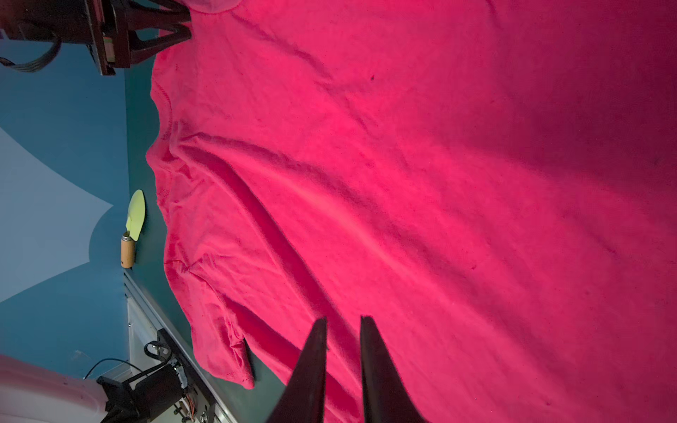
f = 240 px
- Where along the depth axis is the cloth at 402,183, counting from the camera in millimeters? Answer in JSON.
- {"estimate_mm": 170}
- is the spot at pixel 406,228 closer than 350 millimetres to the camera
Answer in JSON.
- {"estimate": true}
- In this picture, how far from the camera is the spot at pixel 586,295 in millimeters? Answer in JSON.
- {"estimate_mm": 124}
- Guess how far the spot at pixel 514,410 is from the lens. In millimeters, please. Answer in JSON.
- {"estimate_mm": 151}
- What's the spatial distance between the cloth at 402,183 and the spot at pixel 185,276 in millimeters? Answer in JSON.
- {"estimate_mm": 374}
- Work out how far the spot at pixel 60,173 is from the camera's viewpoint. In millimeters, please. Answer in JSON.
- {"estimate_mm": 452}
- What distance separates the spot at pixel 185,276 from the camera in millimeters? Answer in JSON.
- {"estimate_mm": 375}
